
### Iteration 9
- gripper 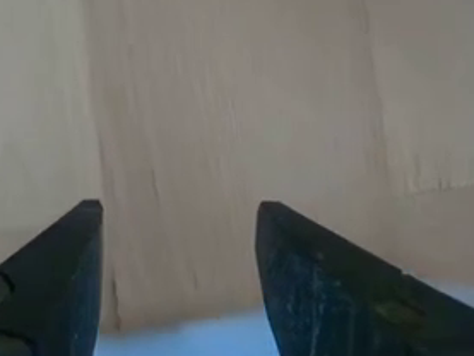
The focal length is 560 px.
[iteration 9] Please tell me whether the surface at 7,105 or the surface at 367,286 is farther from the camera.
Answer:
The surface at 7,105

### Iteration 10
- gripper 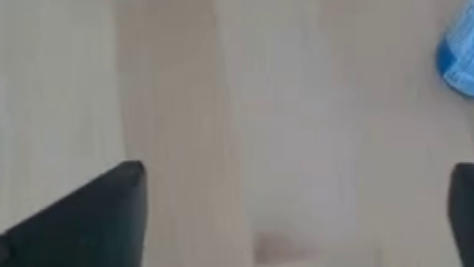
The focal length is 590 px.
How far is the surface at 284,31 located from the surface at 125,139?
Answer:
8.3 cm
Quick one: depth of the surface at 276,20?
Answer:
25.8 cm
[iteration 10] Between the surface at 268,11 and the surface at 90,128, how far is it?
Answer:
9.3 cm
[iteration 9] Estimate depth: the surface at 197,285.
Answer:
18.7 cm
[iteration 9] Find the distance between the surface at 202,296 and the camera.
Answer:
18.8 cm
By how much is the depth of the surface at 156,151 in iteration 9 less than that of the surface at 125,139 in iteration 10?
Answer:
6.1 cm
